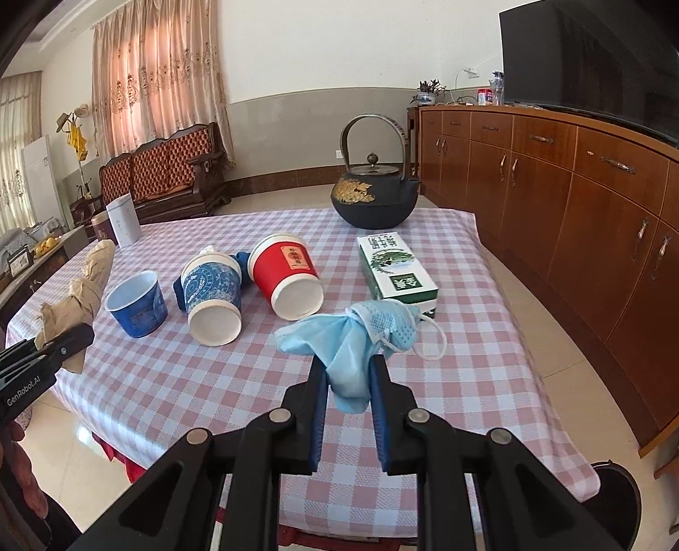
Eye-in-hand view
From the camera's viewpoint, the closer of the spot at pixel (x=567, y=409) and the crumpled light-blue face mask seen at (x=365, y=327) is the crumpled light-blue face mask seen at (x=365, y=327).
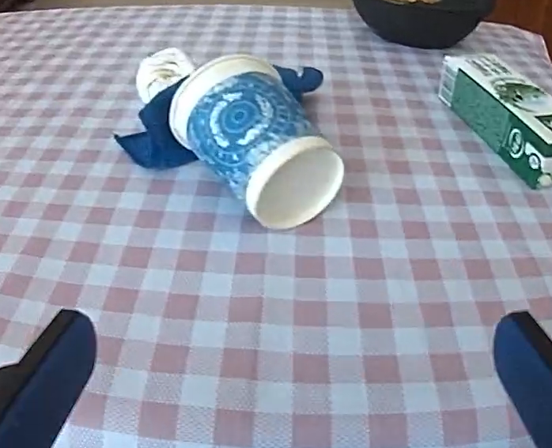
From the camera's viewpoint, the closer of the spot at pixel (x=134, y=294) and the matt dark iron kettle seen at (x=423, y=3) is the spot at pixel (x=134, y=294).
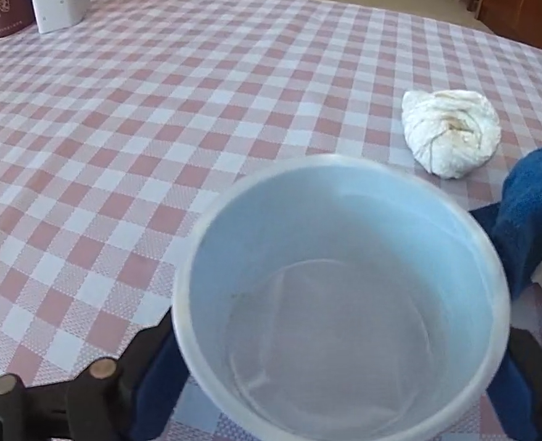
From the camera's viewpoint, the closer of the white wad seen at (x=449, y=132) and the blue bowl seen at (x=341, y=314) is the blue bowl.
